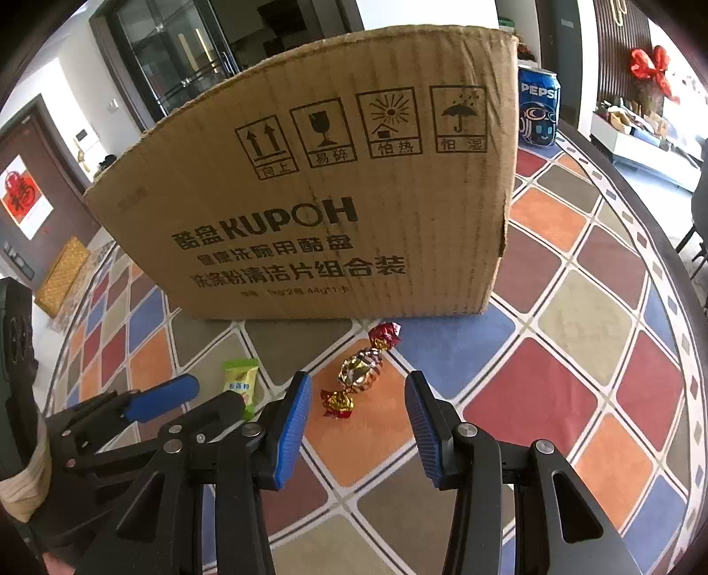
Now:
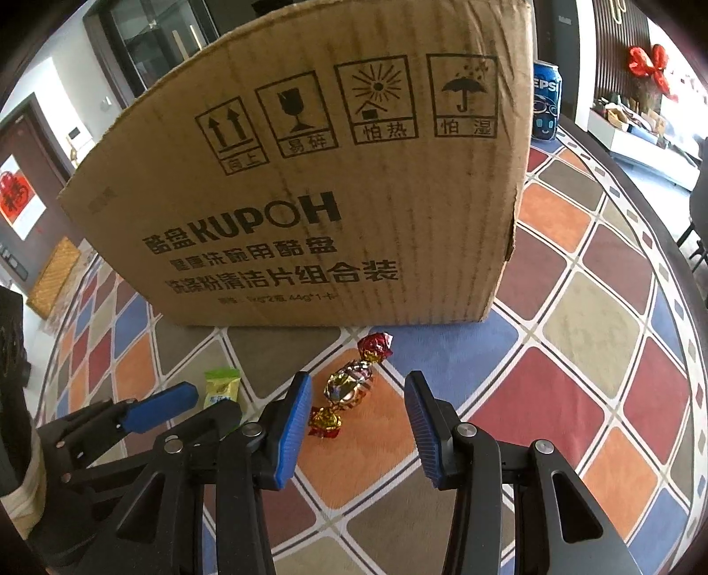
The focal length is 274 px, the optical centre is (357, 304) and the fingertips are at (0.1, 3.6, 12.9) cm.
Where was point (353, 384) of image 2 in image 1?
[365, 369]
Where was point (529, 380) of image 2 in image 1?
[525, 369]
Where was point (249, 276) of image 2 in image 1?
[272, 270]
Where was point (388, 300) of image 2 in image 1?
[396, 293]
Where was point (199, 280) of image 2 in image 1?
[224, 274]
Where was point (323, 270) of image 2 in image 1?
[340, 265]
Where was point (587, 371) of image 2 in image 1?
[580, 361]
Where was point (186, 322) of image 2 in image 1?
[204, 316]
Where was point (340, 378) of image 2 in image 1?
[353, 363]
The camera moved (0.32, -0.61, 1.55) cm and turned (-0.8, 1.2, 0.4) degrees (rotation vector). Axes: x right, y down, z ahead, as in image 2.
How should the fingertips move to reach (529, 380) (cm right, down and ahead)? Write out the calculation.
In image 1: (525, 369)
Lens distortion: too large to triangulate
Depth by eye ≈ 12.1 cm
Right of the camera ≈ 9.1 cm
Down from the camera ≈ 4.0 cm
Offset = (right, down, depth) − fingertips = (9.1, 4.0, 12.1) − (0.1, 3.6, 12.9) = (9.0, 0.4, -0.8) cm
Is that point where the fingertips would close? no
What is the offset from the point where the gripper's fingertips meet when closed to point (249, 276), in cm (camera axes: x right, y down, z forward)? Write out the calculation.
In image 1: (272, 270)
Lens distortion: too large to triangulate
Depth by eye ≈ 12.2 cm
Right of the camera ≈ -5.1 cm
Down from the camera ≈ -1.3 cm
Offset = (right, down, depth) − fingertips = (-5.1, -1.3, 12.2) − (0.1, 3.6, 12.9) = (-5.2, -4.9, -0.7) cm
Is that point where the fingertips would close? no
